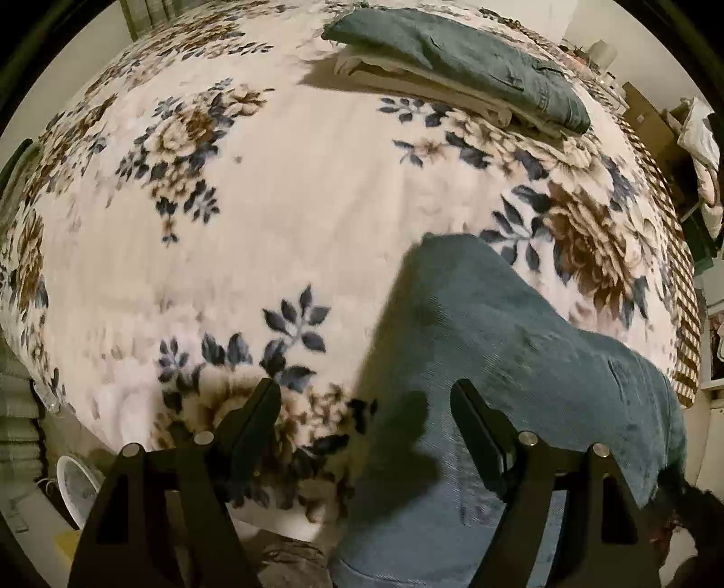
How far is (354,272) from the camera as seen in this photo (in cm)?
20.1

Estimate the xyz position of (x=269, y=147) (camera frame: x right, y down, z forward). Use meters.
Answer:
(-0.083, -0.146, 0.210)

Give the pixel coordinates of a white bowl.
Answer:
(76,488)

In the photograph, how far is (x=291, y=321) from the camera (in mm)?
197

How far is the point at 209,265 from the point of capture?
19.7cm

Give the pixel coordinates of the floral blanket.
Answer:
(271, 203)

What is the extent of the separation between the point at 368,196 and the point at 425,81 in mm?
177

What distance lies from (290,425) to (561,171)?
37.7 centimetres

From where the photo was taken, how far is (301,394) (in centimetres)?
19.3

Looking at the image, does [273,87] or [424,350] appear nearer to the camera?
[424,350]

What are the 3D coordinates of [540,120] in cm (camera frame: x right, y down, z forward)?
(21.6, -22.8, 22.1)

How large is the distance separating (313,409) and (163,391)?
0.429ft

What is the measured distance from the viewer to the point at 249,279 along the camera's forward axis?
0.645 feet

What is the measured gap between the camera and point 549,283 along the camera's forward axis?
199 mm

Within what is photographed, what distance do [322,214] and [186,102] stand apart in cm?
26.2

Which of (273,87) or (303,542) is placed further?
(273,87)

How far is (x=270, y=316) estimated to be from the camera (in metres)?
0.196

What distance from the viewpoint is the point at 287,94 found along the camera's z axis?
226 mm
